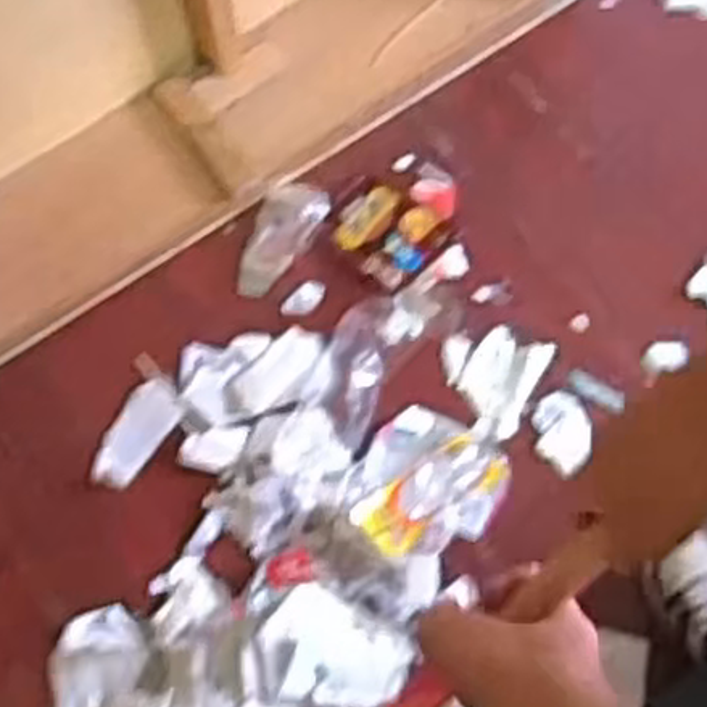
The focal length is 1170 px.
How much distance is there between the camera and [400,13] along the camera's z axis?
5.140 feet

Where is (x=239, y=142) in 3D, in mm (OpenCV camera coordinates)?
(-148, -273, 1505)

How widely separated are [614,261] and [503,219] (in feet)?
0.498

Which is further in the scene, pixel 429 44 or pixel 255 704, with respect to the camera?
pixel 429 44

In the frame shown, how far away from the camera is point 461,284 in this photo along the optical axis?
1.486 meters

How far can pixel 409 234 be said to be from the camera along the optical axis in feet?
4.876

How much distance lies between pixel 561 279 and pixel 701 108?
32.5 centimetres

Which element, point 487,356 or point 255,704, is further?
point 487,356

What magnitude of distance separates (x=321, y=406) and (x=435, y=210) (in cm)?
30.0

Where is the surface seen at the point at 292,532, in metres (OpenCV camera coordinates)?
(-0.072, 0.209, 1.376)

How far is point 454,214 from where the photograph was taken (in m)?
1.514

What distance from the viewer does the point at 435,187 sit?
4.990ft

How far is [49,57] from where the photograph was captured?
141.0 centimetres

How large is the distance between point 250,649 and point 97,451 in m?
0.306

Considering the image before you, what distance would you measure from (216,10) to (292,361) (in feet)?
1.549

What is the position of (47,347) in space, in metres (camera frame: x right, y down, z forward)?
(-0.379, -0.008, 1.441)

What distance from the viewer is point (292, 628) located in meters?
1.321

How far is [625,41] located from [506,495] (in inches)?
26.31

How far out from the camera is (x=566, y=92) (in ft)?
5.182

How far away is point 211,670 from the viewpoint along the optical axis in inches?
51.41
